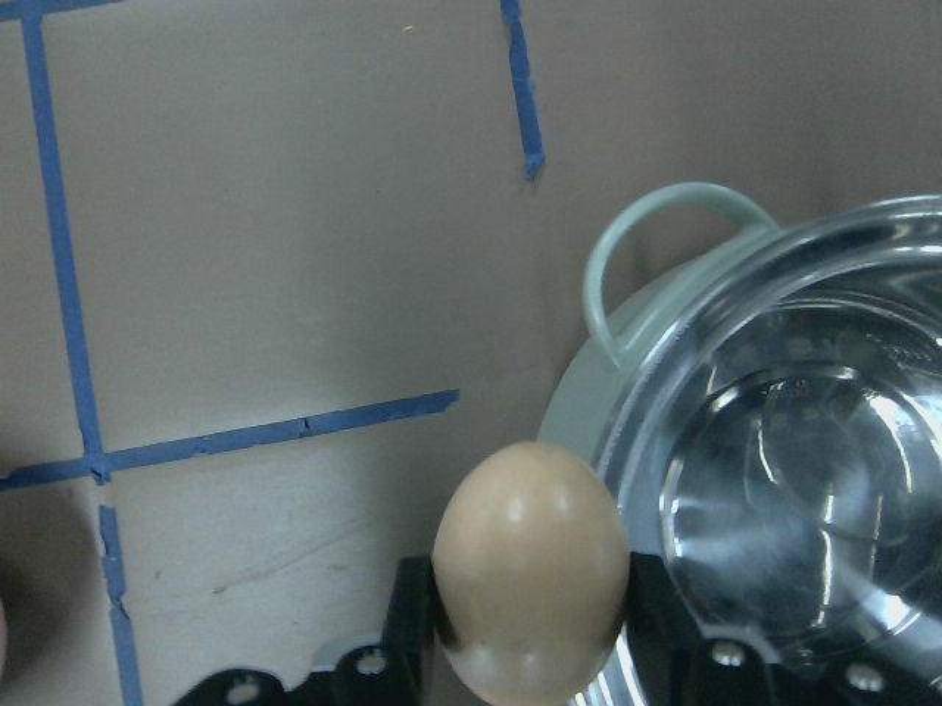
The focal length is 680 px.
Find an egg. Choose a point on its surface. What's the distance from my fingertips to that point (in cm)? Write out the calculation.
Where the fingertips would meet: pixel (527, 599), depth ≈ 16.0 cm
Egg: pixel (532, 543), depth ≈ 13.9 cm
Forward = object depth - fingertip depth = 13.9 - 16.0 = -2.1 cm
Right of the fingertips ≈ -0.1 cm
Down from the fingertips ≈ -1.9 cm
Total distance = sqrt(forward^2 + right^2 + down^2) = sqrt((-2.1)^2 + (-0.1)^2 + (-1.9)^2) = 2.8 cm
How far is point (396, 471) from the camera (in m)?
0.343
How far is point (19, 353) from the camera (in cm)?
34.3
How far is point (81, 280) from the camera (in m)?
0.344
